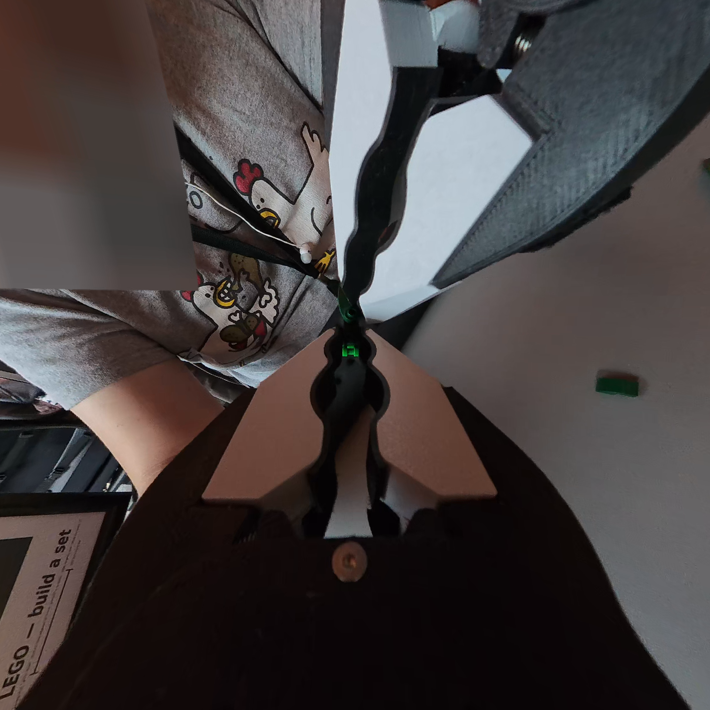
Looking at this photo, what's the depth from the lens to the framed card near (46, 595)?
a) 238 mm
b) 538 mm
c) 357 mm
c
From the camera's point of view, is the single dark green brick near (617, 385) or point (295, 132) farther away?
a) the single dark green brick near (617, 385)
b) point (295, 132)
b
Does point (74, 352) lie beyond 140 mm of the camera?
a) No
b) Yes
b
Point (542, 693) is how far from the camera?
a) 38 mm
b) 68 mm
a
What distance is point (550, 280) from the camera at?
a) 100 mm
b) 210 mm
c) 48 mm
b
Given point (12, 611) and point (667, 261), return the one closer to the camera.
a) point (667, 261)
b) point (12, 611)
a
